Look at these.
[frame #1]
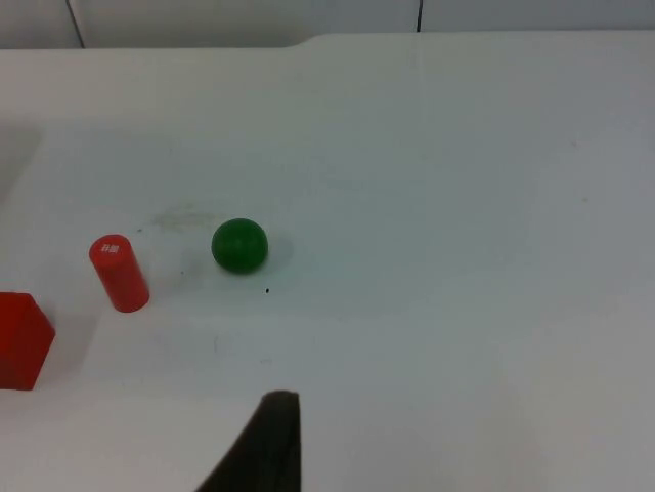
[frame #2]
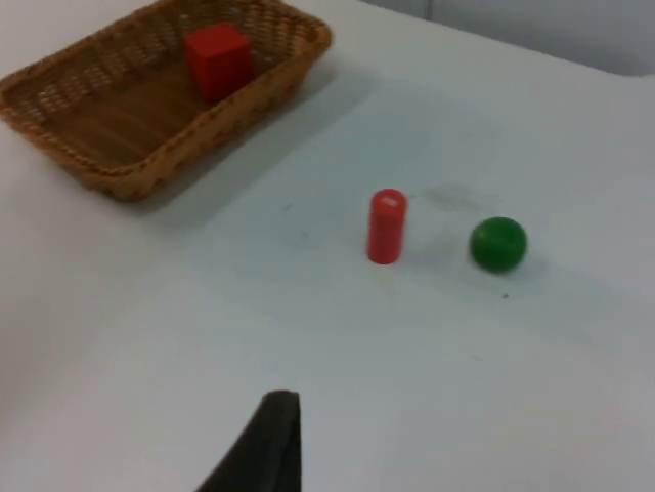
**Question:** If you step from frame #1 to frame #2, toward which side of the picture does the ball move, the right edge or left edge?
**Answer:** right edge

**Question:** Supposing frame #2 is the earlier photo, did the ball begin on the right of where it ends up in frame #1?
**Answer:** yes

